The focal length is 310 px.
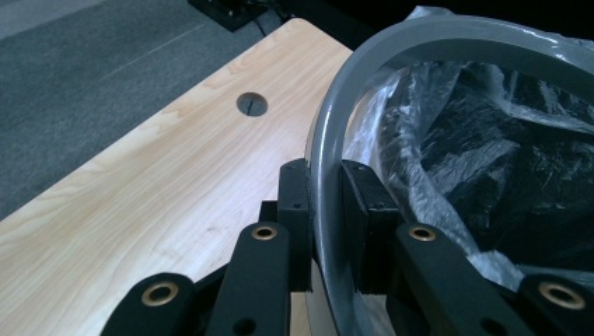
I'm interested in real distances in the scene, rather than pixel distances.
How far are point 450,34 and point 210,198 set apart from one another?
318mm

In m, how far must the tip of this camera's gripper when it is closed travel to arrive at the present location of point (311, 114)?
0.395

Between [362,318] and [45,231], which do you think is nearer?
[362,318]

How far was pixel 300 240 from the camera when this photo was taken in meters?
0.078

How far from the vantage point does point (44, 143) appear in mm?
1030

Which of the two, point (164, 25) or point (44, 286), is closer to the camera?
point (44, 286)

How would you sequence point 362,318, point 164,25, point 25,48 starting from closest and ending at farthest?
point 362,318 → point 25,48 → point 164,25

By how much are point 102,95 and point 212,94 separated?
94.8 centimetres

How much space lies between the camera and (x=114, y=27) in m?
1.351

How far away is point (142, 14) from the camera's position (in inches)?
56.14

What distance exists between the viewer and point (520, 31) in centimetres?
16.5

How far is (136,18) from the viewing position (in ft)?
4.611

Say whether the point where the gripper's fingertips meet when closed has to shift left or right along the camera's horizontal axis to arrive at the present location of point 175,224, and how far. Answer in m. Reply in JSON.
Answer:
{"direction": "left", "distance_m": 0.154}

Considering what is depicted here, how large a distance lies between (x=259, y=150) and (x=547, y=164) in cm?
32.4

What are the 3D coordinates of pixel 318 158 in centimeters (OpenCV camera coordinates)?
(0.7, -0.3, 9.9)

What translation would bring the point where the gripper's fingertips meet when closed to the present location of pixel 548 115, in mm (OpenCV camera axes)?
(193, -50, 129)

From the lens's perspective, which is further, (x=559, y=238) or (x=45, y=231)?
(x=45, y=231)

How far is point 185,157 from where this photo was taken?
40.9cm

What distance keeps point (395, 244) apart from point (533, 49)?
0.164m

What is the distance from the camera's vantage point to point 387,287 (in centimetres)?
7.8

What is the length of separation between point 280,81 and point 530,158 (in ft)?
1.216

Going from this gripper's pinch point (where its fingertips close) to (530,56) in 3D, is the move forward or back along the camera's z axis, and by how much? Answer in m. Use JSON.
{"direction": "forward", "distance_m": 0.054}

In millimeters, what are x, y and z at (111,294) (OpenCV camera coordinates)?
(-193, 132, 314)

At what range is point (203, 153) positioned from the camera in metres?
0.417

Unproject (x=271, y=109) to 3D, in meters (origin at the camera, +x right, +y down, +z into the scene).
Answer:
(-0.040, -0.092, 0.481)

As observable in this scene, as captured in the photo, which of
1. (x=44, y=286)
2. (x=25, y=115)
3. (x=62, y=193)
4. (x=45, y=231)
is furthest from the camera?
(x=25, y=115)

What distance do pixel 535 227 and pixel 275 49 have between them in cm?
46.4
